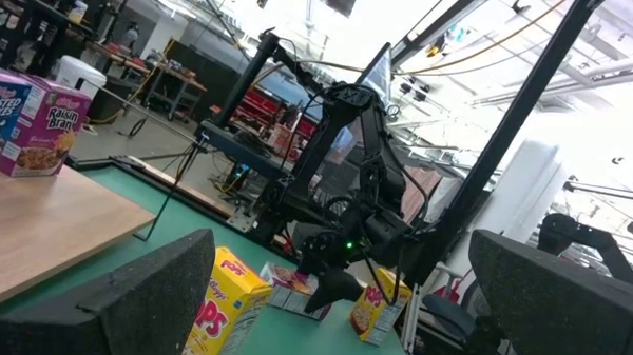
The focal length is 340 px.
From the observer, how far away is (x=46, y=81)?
1.388 ft

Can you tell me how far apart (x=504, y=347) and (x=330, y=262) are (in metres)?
0.473

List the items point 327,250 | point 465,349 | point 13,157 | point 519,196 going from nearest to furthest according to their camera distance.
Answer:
point 13,157, point 327,250, point 465,349, point 519,196

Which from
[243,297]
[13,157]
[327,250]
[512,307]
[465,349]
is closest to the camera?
[512,307]

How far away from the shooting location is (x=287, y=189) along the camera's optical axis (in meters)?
0.736

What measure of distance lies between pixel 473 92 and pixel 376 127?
4.344m

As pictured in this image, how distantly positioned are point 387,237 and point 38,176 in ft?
1.607

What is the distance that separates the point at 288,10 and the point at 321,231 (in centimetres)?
440.9

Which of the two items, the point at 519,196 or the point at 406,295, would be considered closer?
the point at 406,295

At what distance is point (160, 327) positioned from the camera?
0.247ft

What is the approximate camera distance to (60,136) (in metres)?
0.451

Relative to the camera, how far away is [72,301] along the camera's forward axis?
0.060 meters

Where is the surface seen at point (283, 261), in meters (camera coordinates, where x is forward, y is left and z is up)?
(0.743, 0.073, -0.185)

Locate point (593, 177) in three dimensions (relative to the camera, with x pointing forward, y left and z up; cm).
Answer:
(376.1, -305.5, -0.2)

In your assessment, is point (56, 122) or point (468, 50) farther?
point (468, 50)

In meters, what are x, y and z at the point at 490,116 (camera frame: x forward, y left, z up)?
(4.357, -2.203, 0.775)

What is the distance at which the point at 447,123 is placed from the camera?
4.482 m

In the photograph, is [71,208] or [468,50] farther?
[468,50]

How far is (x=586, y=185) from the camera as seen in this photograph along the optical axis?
3.736 m

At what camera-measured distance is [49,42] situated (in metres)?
3.099

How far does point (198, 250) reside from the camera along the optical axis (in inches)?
3.68

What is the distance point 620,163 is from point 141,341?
4.784 metres

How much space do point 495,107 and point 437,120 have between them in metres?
0.714
